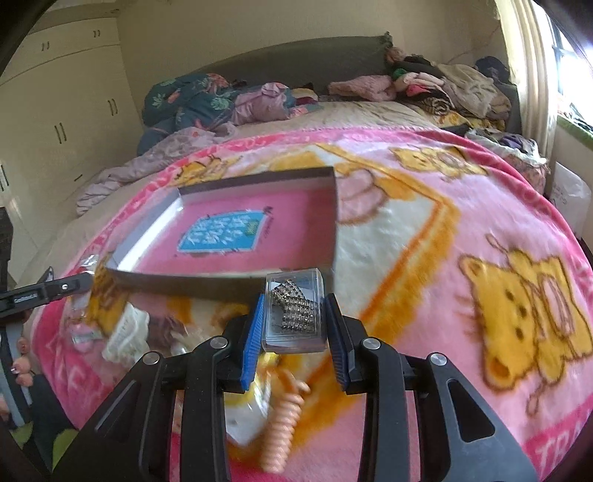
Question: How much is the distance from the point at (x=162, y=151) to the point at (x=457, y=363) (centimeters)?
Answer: roughly 122.4 cm

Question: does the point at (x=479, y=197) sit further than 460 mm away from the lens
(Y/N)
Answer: N

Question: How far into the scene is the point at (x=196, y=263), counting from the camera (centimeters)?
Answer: roughly 26.9 cm

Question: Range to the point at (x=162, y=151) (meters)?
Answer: roughly 0.907 m

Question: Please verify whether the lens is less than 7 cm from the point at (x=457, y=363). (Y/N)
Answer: N

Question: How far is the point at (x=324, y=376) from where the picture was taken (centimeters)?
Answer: roughly 15.0 cm

